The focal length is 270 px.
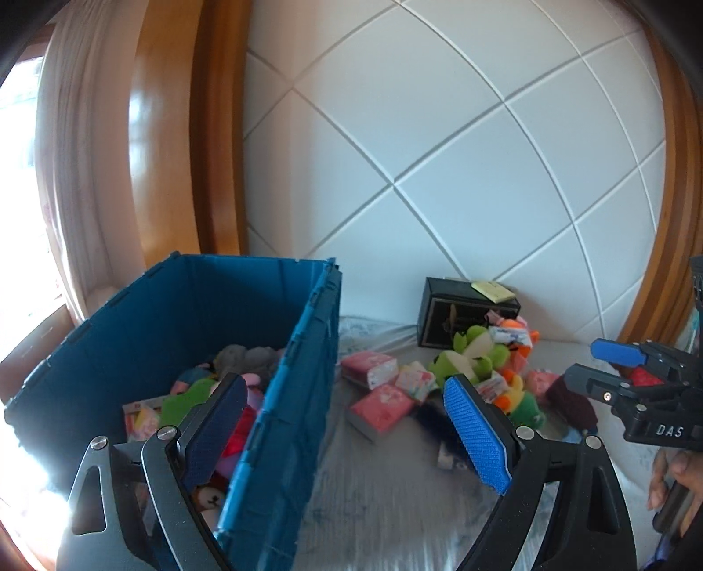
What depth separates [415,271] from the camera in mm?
819

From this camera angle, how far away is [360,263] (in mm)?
841

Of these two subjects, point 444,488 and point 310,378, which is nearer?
point 310,378

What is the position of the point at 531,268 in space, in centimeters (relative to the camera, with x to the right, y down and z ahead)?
(59.9, -10.4, 72.9)

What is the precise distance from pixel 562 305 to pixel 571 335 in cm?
17.6

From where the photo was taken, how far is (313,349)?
0.34 m

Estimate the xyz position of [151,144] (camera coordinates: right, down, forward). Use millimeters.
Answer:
(-606, -484, 575)

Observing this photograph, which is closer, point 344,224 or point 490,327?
point 490,327

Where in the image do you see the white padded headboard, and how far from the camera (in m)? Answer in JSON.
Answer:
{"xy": [440, 153], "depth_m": 0.634}

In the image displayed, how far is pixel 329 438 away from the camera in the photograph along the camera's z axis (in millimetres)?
520

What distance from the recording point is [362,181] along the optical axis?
716mm

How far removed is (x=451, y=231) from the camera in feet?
2.42

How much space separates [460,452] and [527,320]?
24.16 inches

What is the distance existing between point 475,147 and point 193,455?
2.682ft

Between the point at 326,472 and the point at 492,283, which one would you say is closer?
the point at 326,472

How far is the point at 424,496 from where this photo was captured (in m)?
0.40

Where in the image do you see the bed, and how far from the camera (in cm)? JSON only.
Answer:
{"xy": [378, 496], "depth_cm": 40.6}

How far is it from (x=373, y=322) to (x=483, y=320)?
362mm

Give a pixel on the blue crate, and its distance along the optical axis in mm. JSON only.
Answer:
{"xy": [185, 315], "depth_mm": 590}

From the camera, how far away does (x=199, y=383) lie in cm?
44.7
